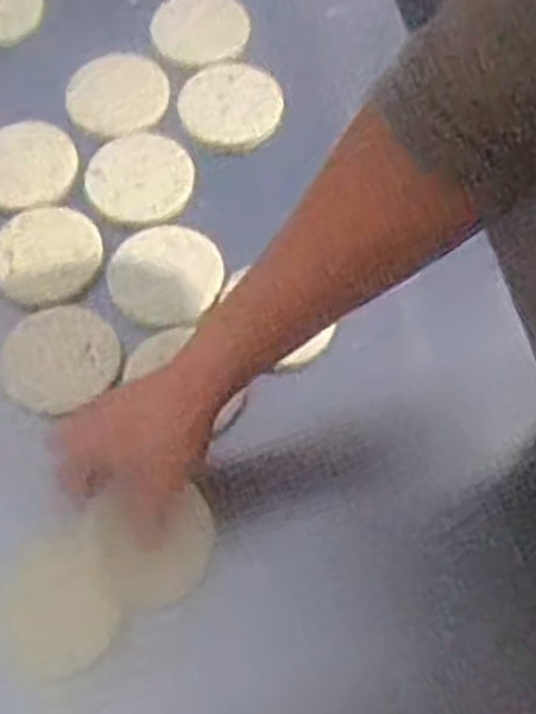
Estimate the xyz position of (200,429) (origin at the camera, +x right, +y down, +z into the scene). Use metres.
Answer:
(-0.043, 0.046, 0.594)

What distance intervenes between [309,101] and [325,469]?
1.164 ft

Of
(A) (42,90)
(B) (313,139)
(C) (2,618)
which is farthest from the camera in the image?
(A) (42,90)

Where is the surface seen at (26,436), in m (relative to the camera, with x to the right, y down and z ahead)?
(-0.193, 0.064, 0.744)

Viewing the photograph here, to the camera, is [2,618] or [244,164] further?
[244,164]

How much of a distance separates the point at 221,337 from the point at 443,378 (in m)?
0.329

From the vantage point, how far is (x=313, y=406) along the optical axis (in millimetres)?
819

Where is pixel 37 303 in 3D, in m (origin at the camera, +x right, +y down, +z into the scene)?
(-0.195, -0.045, 0.783)

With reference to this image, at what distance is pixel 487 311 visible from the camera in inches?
32.60

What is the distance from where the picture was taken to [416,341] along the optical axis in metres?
0.826

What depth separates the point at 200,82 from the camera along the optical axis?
87.1cm

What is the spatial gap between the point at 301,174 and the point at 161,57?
17.8cm

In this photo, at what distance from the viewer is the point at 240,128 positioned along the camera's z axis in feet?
2.850

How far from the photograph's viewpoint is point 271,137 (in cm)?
86.7

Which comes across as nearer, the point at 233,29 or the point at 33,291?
the point at 33,291

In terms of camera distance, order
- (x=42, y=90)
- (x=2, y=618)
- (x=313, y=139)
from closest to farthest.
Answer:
(x=2, y=618) < (x=313, y=139) < (x=42, y=90)

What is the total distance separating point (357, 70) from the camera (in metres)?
0.918

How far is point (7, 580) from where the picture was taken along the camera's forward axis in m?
0.688

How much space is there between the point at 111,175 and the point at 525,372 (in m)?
0.412

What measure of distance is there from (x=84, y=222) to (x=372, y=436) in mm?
317

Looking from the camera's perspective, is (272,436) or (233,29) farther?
(233,29)

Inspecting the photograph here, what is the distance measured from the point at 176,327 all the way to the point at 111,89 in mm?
276

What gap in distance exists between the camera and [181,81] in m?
0.892
